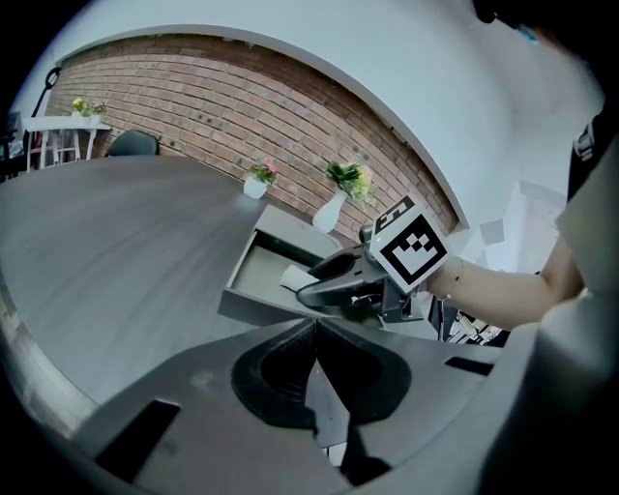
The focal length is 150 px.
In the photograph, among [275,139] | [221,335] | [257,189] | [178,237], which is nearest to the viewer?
[221,335]

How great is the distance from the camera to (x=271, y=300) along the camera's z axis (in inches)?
6.92

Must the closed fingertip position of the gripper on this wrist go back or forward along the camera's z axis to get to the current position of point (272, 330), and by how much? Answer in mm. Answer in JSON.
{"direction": "back", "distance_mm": 26}

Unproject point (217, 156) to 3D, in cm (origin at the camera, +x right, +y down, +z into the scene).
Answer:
(-46.4, -45.3, 57.7)

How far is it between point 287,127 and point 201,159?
45.8cm

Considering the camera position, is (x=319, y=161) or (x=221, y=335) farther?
(x=319, y=161)

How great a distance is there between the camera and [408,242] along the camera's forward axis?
123 millimetres

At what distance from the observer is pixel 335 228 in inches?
33.32

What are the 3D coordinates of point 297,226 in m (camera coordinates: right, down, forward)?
(-0.034, -0.051, 0.352)

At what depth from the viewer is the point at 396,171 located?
2.384 feet

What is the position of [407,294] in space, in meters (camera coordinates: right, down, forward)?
(0.109, 0.053, 0.144)

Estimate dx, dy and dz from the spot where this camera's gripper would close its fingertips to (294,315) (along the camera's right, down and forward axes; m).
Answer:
(-0.026, 0.019, 0.035)

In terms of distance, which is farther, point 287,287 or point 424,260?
point 287,287

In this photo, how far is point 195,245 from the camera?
0.179 meters

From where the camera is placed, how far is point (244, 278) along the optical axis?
0.588ft

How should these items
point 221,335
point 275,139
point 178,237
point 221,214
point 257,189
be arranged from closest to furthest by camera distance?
point 221,335, point 178,237, point 221,214, point 257,189, point 275,139

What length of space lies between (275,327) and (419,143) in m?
0.948

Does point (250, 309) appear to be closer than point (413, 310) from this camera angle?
Yes

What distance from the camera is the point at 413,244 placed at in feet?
0.400

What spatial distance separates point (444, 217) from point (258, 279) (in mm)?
1373

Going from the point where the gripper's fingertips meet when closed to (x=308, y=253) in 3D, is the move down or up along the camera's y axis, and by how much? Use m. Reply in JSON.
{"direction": "up", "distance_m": 0.042}

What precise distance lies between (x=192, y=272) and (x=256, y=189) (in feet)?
1.481

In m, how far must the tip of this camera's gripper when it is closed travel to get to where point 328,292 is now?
0.066

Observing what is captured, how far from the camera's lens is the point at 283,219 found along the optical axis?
337 mm

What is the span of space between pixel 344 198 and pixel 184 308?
0.626 m

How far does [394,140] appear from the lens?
2.104 feet

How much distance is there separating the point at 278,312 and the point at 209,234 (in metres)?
0.182
